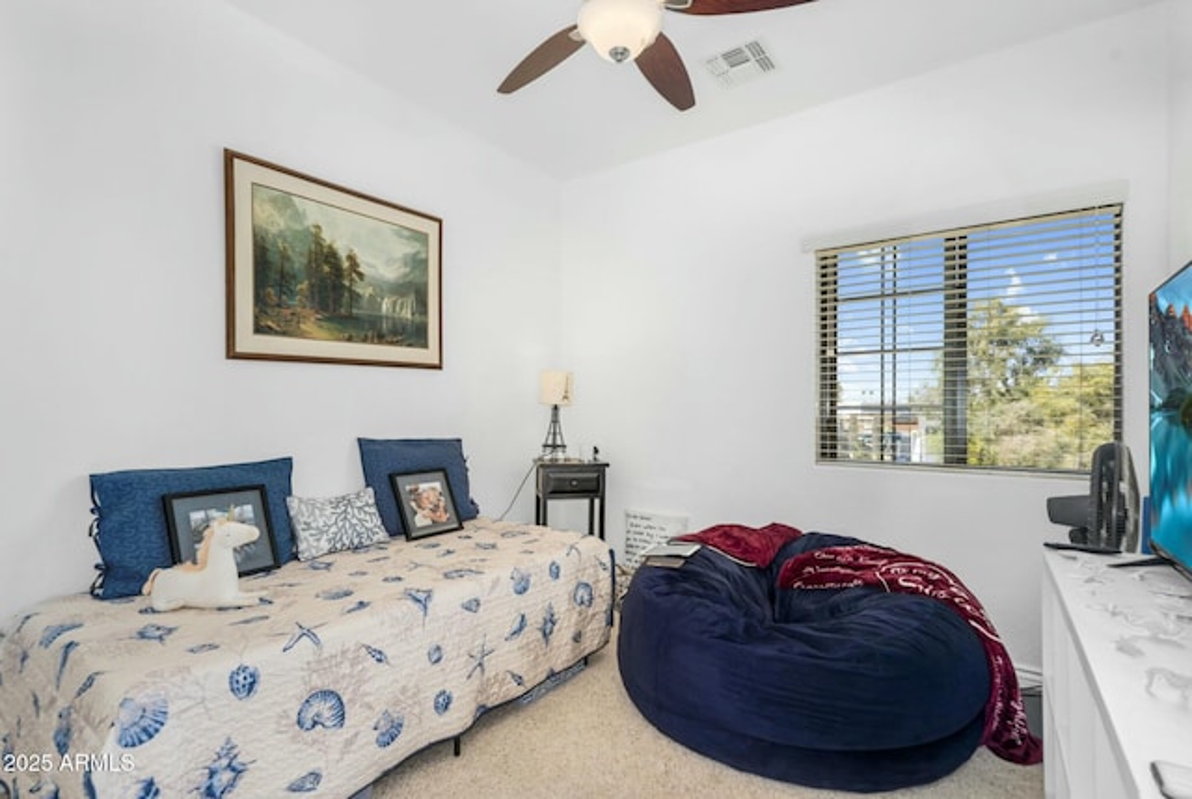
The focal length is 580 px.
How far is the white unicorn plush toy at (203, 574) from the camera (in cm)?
181.2
